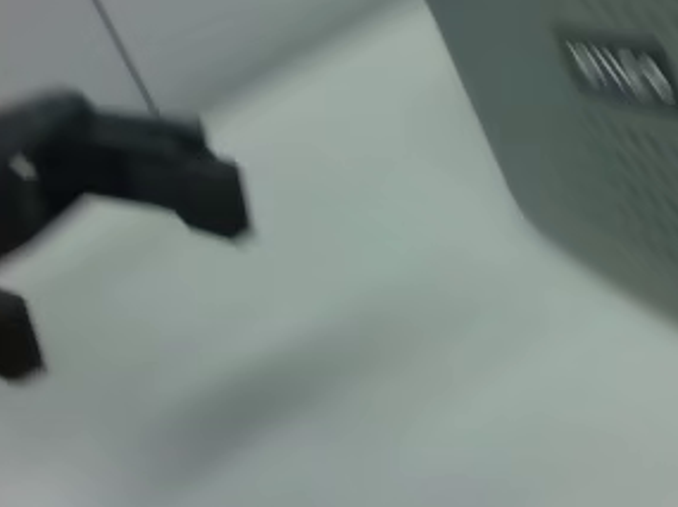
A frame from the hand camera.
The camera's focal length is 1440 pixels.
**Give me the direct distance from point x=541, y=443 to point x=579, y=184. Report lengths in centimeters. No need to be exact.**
9

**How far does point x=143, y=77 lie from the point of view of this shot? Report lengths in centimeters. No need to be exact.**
88

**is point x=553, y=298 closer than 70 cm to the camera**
Yes

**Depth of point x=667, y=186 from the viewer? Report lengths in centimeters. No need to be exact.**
40

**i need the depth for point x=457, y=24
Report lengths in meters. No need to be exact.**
0.48

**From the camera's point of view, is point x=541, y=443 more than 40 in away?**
No

